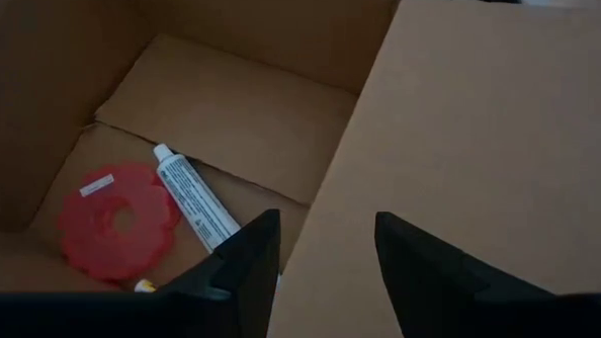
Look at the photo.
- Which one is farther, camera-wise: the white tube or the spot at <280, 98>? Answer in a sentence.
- Between the spot at <280, 98> and the white tube, the one that lies farther from the camera is the spot at <280, 98>.
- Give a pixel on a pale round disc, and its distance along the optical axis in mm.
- I can't answer that: there isn't a pale round disc in the photo.
